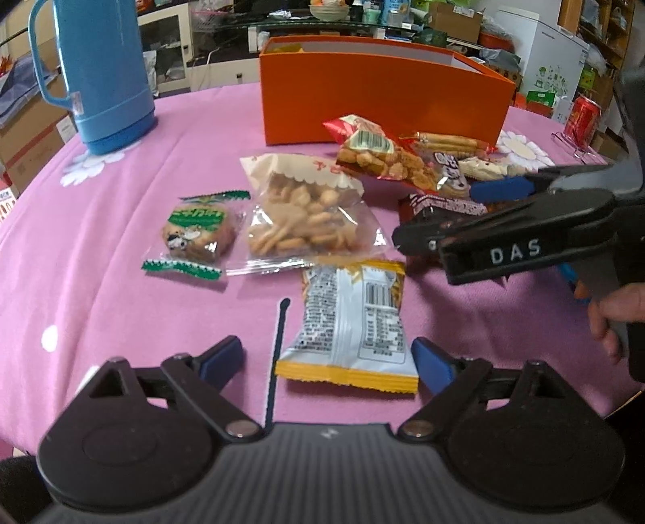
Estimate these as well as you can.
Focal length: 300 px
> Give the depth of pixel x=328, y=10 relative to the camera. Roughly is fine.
Somewhere near 111cm.
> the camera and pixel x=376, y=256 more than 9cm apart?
Yes.
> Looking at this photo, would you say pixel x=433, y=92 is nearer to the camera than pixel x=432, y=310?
No.
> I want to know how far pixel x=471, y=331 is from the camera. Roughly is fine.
Maybe 17cm.
